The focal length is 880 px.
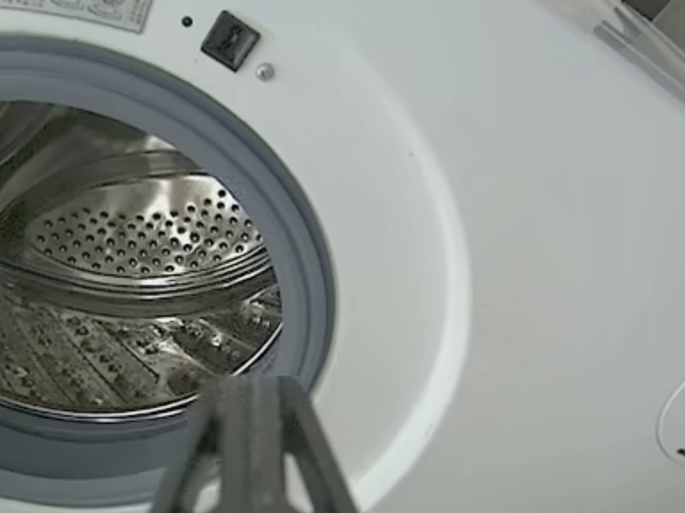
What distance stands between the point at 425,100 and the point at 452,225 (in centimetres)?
7.6

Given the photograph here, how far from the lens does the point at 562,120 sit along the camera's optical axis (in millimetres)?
453

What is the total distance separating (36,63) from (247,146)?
0.369ft

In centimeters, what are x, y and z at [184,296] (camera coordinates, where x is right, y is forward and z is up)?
(-17.7, 96.0, -4.4)

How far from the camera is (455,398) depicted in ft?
1.81

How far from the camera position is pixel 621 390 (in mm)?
560

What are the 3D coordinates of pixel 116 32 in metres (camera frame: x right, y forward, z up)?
(-0.110, 0.428, 0.107)

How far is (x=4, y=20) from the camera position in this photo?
0.42m

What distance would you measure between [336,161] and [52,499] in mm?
337

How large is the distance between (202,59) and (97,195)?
0.49 m

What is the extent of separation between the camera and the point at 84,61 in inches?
17.08

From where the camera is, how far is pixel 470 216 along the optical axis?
47.8 centimetres

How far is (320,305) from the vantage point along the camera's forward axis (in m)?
0.52

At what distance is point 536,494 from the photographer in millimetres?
610

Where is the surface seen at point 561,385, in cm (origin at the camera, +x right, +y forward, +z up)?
(13.0, 55.1, -8.0)

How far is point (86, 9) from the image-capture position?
1.379ft
